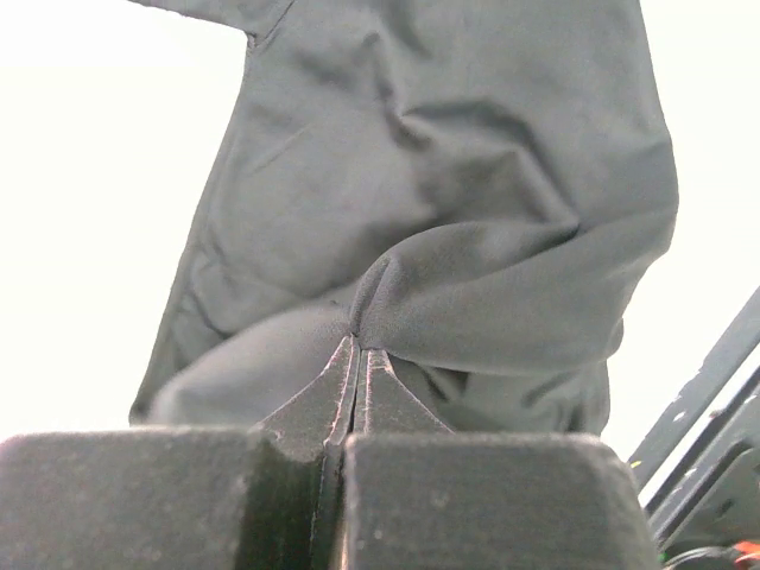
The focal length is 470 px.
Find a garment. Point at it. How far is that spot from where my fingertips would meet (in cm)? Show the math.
Where the fingertips would meet: at (363, 349), depth ≈ 14.9 cm
Garment: at (442, 187), depth ≈ 25.7 cm
Forward = object depth - fingertip depth = 25.7 - 14.9 = 10.8 cm
Right of the fingertips ≈ 3.9 cm
Down from the fingertips ≈ -7.6 cm
Total distance = √(forward² + right² + down²) = √(10.8² + 3.9² + (-7.6)²) = 13.8 cm
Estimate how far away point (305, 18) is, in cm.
24.6
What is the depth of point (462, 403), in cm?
25.9
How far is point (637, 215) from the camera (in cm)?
24.8
